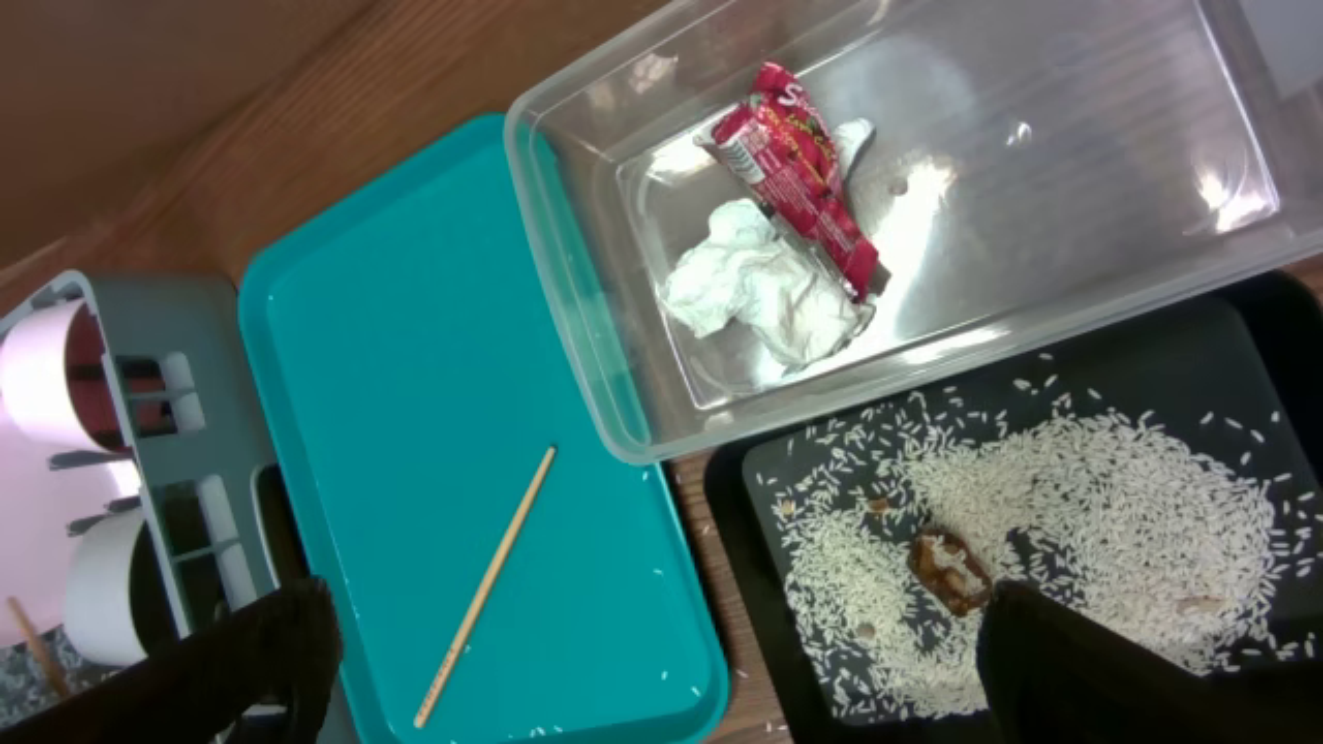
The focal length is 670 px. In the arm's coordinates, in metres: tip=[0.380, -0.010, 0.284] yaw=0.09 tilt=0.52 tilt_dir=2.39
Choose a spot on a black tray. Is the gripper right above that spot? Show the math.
Black tray: at (1220, 352)
Where the gripper would land: (849, 409)
Gap right in the image: about 0.162 m
Gap up in the image: about 0.034 m
Image right, in the arm's axes = (cos(yaw), sin(yaw)) = (cos(0.09), sin(0.09)) = (0.996, 0.090)
Image up, in the arm's axes = (-sin(yaw), cos(yaw)) = (-0.090, 0.996)
Move = gap right * image right + gap up * image up = 0.162 * (0.996, 0.090) + 0.034 * (-0.090, 0.996) = (0.158, 0.048) m
Target = tip + move = (0.380, -0.010) + (0.158, 0.048) = (0.538, 0.038) m
Length of the move = sqrt(0.158^2 + 0.048^2) = 0.165 m
Lined up (within 0.02 m)? 0.165 >= 0.02, so no
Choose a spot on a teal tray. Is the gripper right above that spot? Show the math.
Teal tray: at (420, 391)
Where the gripper would land: (849, 409)
Gap right in the image: about -0.294 m
Gap up in the image: about 0.000 m
Image right, in the arm's axes = (cos(yaw), sin(yaw)) = (cos(0.09), sin(0.09)) = (0.996, 0.090)
Image up, in the arm's axes = (-sin(yaw), cos(yaw)) = (-0.090, 0.996)
Move = gap right * image right + gap up * image up = -0.294 * (0.996, 0.090) + 0.000 * (-0.090, 0.996) = (-0.293, -0.026) m
Target = tip + move = (0.380, -0.010) + (-0.293, -0.026) = (0.087, -0.036) m
Length of the move = sqrt((-0.293)^2 + (-0.026)^2) = 0.294 m
Lined up (within 0.02 m)? 0.294 >= 0.02, so no
